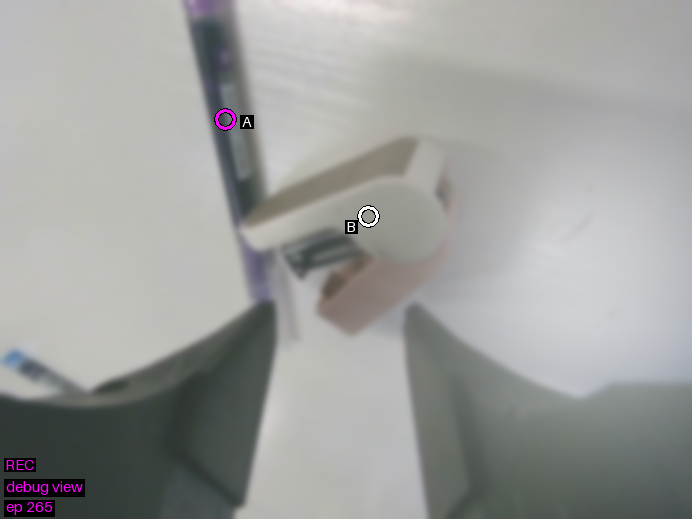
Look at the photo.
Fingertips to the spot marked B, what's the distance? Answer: 0.050 metres.
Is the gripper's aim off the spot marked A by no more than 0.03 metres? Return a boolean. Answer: False
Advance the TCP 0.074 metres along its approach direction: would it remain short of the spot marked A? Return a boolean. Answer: False
